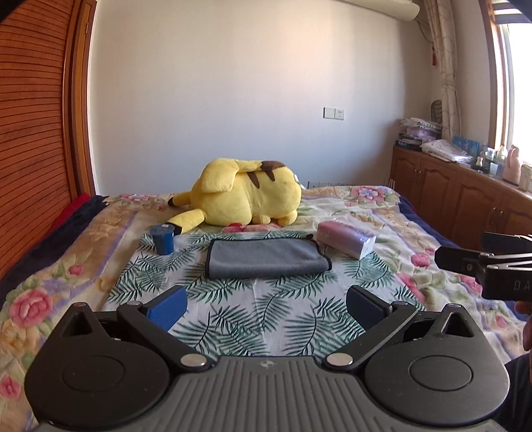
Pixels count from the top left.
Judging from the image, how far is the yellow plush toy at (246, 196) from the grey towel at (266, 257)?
27.7 cm
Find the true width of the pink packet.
7.7 cm
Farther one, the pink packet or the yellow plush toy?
the yellow plush toy
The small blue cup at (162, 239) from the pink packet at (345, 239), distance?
47.0 cm
